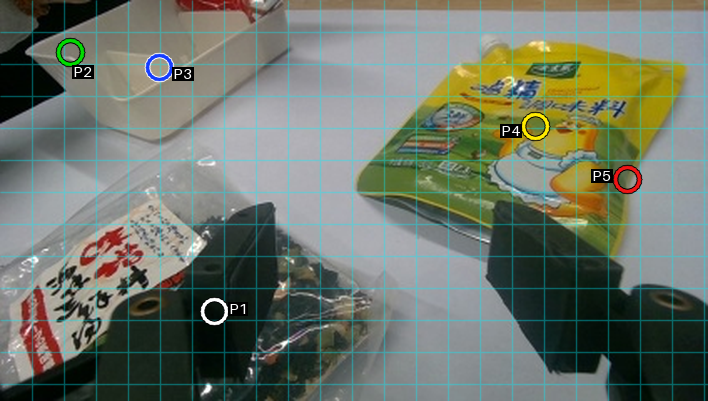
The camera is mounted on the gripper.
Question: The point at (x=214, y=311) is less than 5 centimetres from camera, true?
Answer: No.

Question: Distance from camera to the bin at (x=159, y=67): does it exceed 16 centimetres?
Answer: Yes.

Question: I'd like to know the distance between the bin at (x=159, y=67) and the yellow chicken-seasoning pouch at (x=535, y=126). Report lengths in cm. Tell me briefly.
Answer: Looks like 35.0 centimetres.

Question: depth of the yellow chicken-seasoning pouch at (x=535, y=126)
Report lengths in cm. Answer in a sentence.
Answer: I'd say 21.6 centimetres.

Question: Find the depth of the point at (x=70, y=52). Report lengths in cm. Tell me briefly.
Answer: 36.5 centimetres, roughly.

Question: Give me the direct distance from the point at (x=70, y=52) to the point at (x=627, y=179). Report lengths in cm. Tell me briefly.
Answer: Roughly 48.8 centimetres in a straight line.

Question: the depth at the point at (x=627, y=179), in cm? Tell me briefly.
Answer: Approximately 19.8 centimetres.

